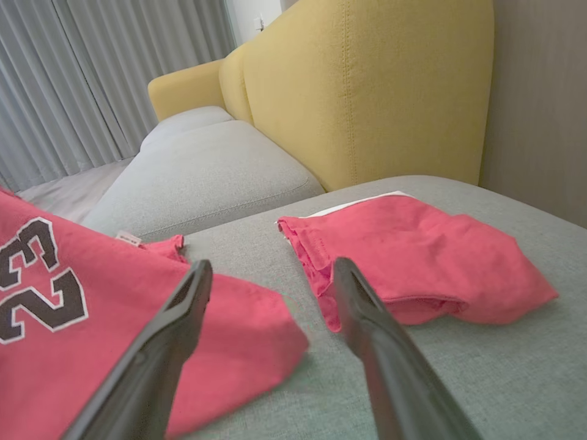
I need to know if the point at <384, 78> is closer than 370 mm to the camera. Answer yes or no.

no

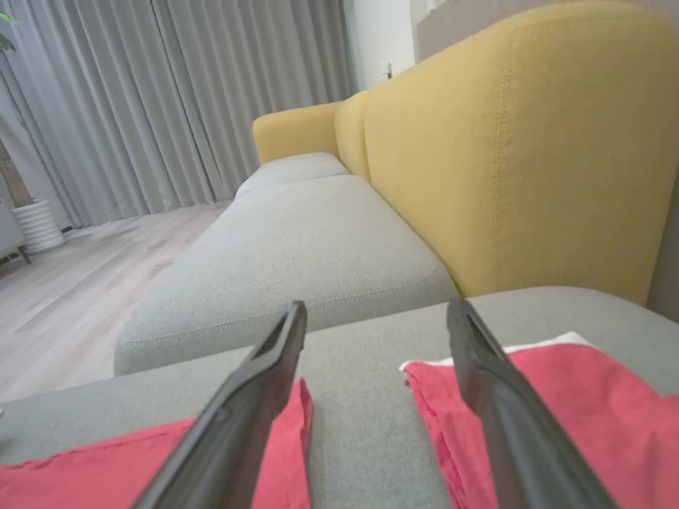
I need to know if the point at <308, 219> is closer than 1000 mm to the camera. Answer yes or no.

yes

